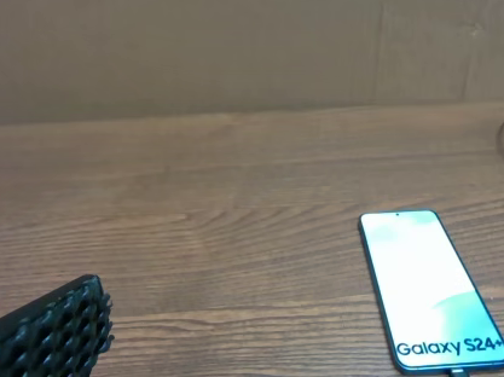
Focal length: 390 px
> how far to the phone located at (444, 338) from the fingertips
21.1 centimeters
